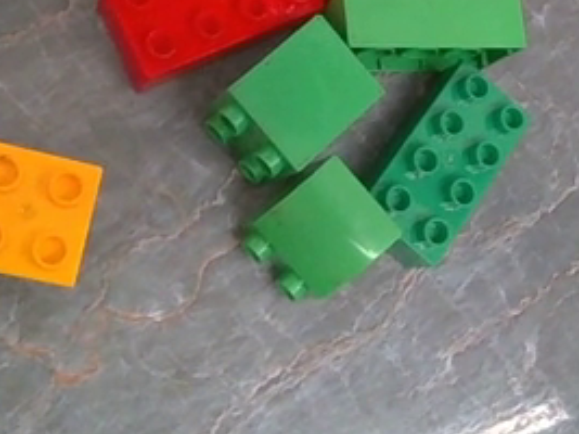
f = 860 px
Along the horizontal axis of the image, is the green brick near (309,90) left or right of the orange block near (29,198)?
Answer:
Right
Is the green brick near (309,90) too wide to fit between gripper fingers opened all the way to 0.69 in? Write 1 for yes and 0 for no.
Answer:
1
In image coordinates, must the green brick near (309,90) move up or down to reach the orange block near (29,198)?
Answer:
Down
